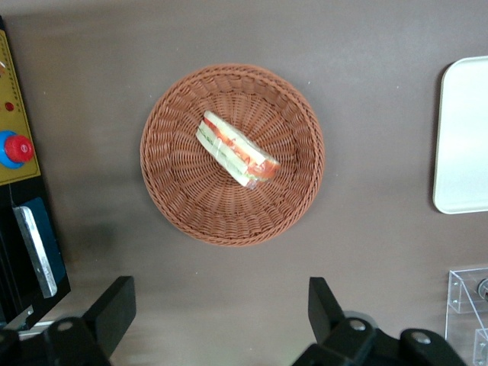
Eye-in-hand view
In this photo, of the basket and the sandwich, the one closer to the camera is the sandwich.
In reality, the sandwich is 55 mm wide.
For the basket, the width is 294 mm.
